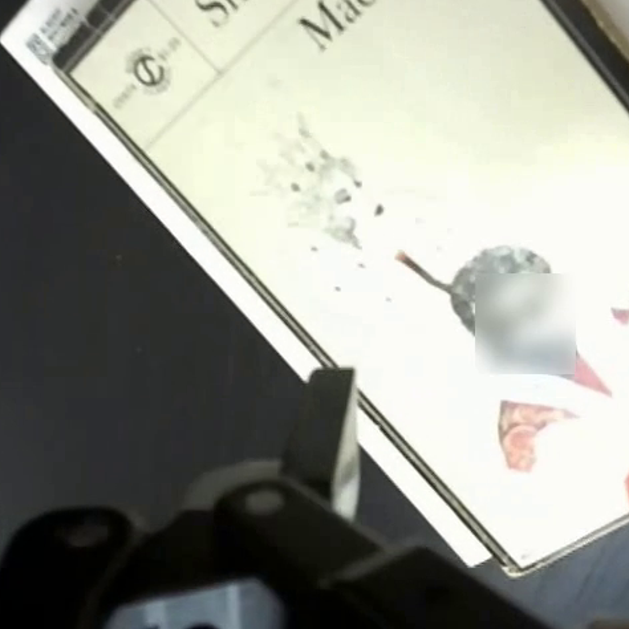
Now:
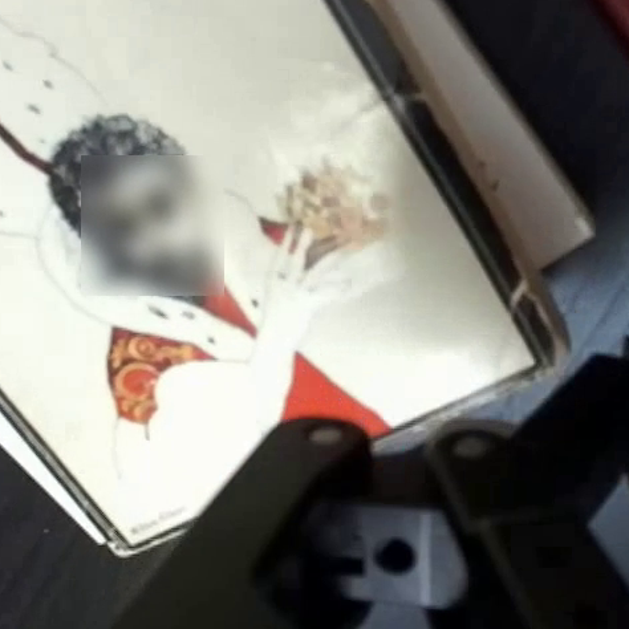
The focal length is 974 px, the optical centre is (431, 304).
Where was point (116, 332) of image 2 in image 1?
[504, 404]
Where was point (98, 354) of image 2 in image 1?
[491, 422]
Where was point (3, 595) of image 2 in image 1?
hidden
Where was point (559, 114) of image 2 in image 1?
out of view
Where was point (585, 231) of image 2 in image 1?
out of view
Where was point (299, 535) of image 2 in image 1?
on the gripper
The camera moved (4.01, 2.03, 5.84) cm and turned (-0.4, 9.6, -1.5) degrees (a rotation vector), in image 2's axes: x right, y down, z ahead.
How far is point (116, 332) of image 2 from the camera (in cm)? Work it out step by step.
In image 1: (504, 404)
Lens distortion: small
Without the rotation = (504, 404) rotated by (0.4, -9.6, 1.5) degrees = (338, 397)
Disparity in x = 338 - 116 = 222 px
Pixels from centre = 338 - 431 = -93 px
Depth = (focal length · move right - pixels from centre · move ahead) / disparity = (974 · 4.01 - (-93) · 5.84) / 222 = (3905.74 - (-543.12)) / 222 = 4448.86 / 222 = 20.0 cm
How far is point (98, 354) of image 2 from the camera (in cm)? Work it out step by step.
In image 1: (491, 422)
Lens distortion: small
Without the rotation = (491, 422) rotated by (0.4, -9.6, 1.5) degrees = (324, 415)
Disparity in x = 324 - 98 = 226 px
Pixels from centre = 324 - 431 = -107 px
Depth = (focal length · move right - pixels from centre · move ahead) / disparity = (974 · 4.01 - (-107) · 5.84) / 226 = (3905.74 - (-624.88)) / 226 = 4530.62 / 226 = 20.0 cm
